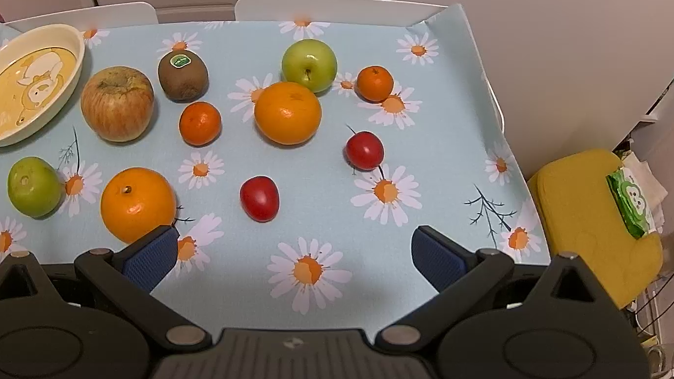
If this photo were mirrored by mistake, on which side of the green apple seen at column 310, row 65 would the large yellow-brown apple seen at column 116, row 102 appear, left or right? Right.
Sliding the kiwi straight sideways in the image until it meets the green apple seen at column 310, row 65, which direction would it travel: right or left? Right.
If only the left half of the picture were kept, would the kiwi be cropped out? No.
